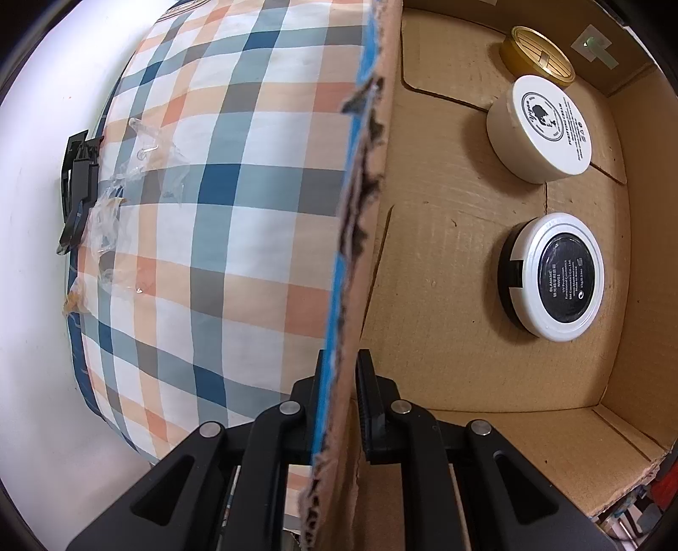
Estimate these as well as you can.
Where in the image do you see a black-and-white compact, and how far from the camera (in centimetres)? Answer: (x=553, y=276), 10.8cm
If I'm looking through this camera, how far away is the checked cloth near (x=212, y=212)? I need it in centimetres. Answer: Approx. 16.1cm.
